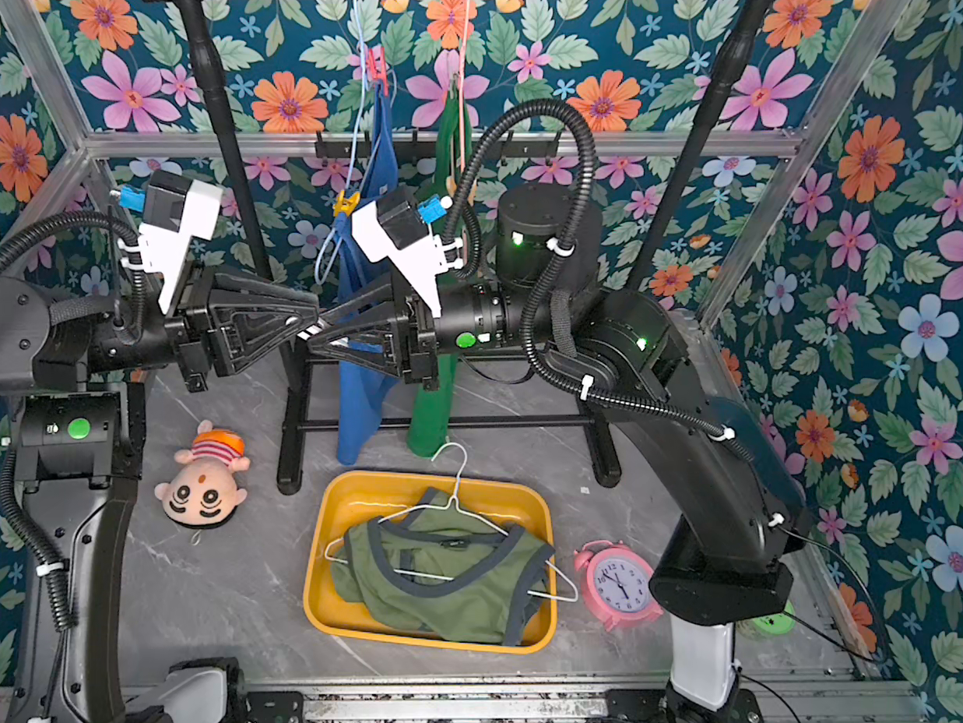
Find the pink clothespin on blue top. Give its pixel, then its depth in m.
(377, 57), 0.857 m
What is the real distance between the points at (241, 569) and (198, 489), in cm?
14.2
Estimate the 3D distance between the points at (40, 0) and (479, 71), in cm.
63.1
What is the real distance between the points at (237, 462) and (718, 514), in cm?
72.7
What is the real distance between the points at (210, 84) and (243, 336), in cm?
32.9
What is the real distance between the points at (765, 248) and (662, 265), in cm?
18.0
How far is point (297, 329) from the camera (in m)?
0.440
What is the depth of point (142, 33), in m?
0.830
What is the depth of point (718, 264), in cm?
116.8
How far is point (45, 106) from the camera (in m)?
0.880
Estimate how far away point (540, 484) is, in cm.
98.2
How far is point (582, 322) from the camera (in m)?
0.422
